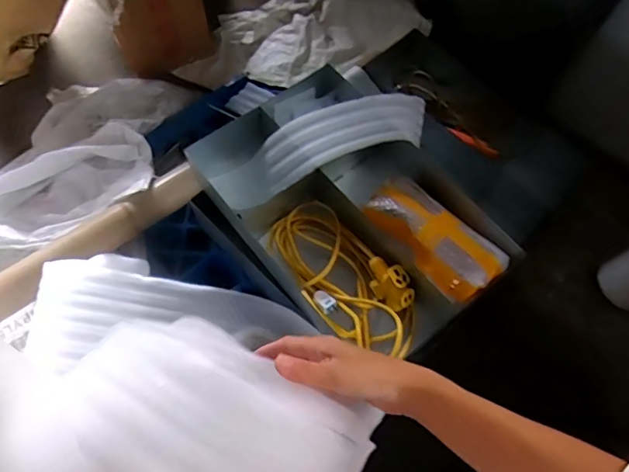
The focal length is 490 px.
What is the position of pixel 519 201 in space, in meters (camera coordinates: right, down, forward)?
(0.544, -0.092, 1.307)

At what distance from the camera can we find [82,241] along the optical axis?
114.2 cm

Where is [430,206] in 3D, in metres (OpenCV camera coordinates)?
(0.241, -0.062, 1.025)

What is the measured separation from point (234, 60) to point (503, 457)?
63.70 inches

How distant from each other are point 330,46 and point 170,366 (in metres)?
1.419

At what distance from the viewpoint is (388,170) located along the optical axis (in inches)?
44.12

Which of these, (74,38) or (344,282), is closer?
(344,282)

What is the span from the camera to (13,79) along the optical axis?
1649 mm

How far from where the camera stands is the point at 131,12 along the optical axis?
1.443 metres

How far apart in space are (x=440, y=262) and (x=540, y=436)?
1.880ft

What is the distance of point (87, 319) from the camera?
3.143 ft

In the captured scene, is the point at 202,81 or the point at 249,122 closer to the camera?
the point at 249,122

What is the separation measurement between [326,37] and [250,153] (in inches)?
29.64

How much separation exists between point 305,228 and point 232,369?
25.15 inches

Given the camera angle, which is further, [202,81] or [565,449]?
[202,81]

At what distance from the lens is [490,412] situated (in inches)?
14.62

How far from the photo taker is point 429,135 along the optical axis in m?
1.297

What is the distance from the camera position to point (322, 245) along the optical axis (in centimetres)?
101.3

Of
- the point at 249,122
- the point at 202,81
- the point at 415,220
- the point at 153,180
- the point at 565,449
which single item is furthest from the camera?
the point at 202,81

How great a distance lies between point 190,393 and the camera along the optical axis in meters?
0.409

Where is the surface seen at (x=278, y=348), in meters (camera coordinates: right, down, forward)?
(-0.033, 0.102, 0.443)

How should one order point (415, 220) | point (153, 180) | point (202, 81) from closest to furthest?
point (415, 220), point (153, 180), point (202, 81)

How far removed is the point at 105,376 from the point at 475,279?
66.4 cm
